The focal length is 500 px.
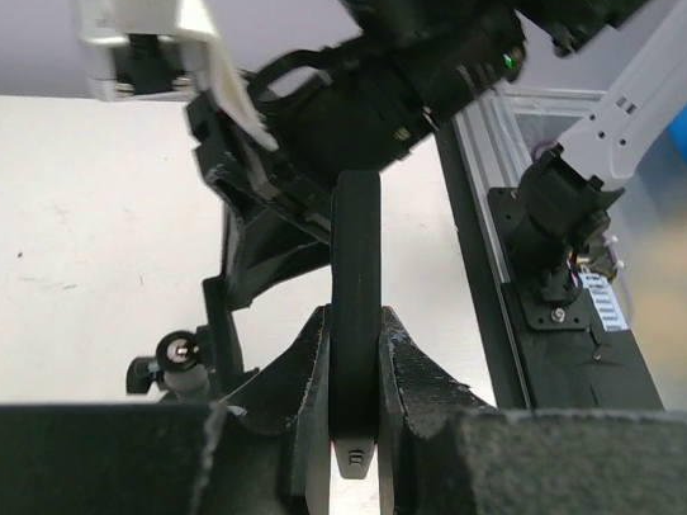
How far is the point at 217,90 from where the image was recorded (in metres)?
0.190

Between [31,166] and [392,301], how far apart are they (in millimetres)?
450

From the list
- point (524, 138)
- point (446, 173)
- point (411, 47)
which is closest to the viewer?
point (411, 47)

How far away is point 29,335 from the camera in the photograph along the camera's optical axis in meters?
0.472

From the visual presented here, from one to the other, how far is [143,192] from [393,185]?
11.71 inches

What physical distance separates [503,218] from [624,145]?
0.194 m

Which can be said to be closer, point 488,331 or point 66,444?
point 66,444

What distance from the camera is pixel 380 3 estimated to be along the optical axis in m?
0.169

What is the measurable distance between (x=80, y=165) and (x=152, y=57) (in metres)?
0.498

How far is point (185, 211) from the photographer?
0.573m

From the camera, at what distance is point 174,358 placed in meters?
0.294

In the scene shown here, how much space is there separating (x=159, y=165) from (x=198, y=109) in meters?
0.417

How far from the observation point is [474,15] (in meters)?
0.198

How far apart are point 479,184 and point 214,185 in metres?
0.478

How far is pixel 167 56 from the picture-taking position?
171mm

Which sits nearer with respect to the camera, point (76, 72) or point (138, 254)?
point (138, 254)

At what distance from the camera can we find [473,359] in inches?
19.40

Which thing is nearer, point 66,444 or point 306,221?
point 66,444

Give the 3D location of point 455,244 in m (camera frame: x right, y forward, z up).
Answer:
(0.132, 0.579, 0.016)

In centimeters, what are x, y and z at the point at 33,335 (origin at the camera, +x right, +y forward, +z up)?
(-29.0, 47.2, -7.3)

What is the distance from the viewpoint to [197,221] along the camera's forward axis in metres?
0.566

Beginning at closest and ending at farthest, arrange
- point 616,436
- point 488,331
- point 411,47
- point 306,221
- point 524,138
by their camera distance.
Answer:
1. point 616,436
2. point 411,47
3. point 306,221
4. point 488,331
5. point 524,138

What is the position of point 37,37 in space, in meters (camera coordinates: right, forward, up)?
(-0.394, 0.650, 0.283)
